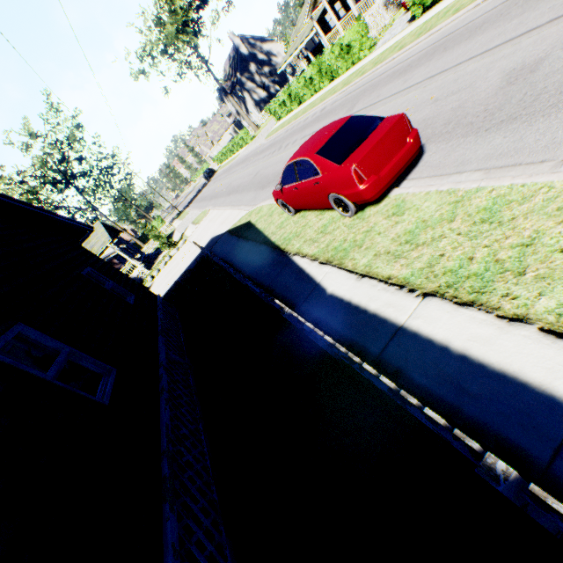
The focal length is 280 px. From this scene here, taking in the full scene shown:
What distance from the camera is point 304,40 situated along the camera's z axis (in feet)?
105

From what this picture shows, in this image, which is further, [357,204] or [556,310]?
[357,204]

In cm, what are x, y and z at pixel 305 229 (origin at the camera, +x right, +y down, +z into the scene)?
(67, -145, 778)

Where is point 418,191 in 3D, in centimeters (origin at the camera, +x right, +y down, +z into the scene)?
(255, -168, 525)

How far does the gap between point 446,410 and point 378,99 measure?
11.6m

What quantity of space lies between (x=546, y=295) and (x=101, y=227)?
33668mm

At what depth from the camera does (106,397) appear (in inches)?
165

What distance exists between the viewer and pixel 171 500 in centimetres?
329

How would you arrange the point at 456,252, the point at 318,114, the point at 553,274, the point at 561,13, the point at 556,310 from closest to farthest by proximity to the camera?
1. the point at 556,310
2. the point at 553,274
3. the point at 456,252
4. the point at 561,13
5. the point at 318,114

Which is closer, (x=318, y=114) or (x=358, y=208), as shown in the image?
(x=358, y=208)

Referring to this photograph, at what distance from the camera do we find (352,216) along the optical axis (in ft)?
20.7

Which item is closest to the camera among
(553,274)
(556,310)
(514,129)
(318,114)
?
(556,310)

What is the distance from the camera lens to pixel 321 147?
6.05 m

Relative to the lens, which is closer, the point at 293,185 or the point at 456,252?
the point at 456,252

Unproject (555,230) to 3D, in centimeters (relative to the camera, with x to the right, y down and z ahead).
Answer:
(300, -55, 308)

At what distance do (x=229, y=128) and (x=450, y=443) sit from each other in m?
73.2

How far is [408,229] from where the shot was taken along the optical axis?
479cm

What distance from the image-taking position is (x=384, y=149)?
5.35 m

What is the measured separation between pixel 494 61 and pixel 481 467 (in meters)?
8.73

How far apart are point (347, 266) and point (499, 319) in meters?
2.71

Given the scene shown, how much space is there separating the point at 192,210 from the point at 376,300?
122 feet

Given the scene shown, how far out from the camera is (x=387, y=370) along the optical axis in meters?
3.46

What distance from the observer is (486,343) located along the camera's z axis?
2.88 metres
